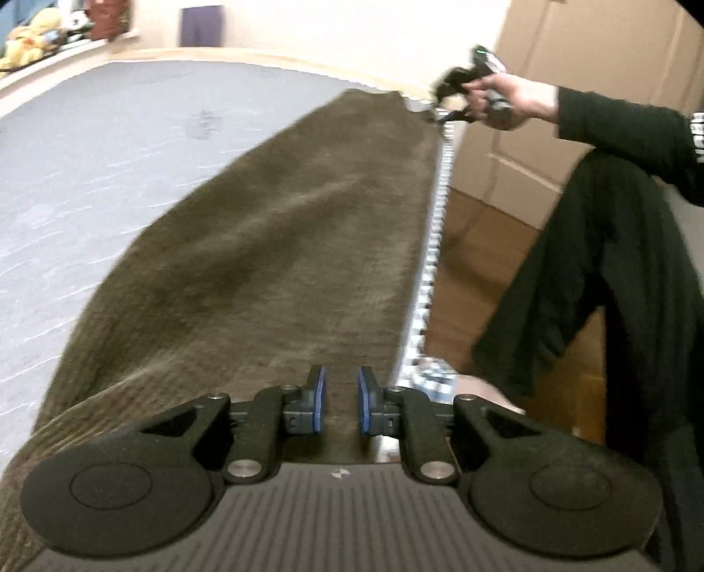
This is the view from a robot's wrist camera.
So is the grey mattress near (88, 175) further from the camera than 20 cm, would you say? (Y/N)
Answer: Y
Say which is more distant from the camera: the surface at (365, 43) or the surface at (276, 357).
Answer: The surface at (365, 43)
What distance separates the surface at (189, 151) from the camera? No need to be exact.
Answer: ~42 cm
